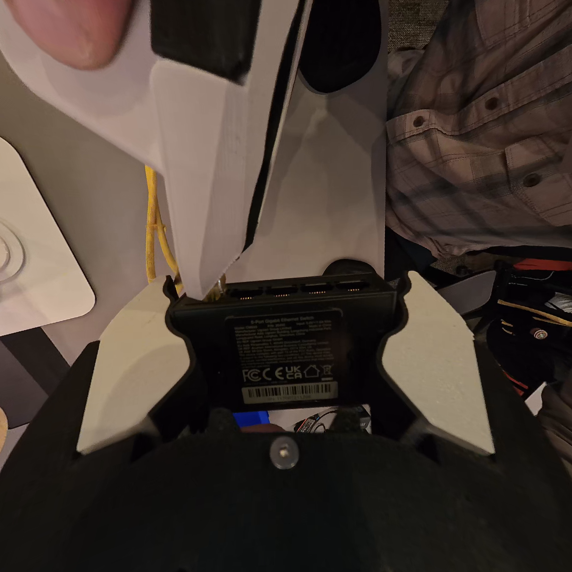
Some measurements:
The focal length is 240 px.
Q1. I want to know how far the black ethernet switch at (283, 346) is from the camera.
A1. 9.1 cm

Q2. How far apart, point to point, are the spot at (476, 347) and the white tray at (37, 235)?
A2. 43.0 cm

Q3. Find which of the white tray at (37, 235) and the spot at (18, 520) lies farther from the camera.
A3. the white tray at (37, 235)

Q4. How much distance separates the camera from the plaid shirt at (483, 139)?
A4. 29.0 cm

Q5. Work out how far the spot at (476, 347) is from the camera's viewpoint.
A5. 7.7 cm

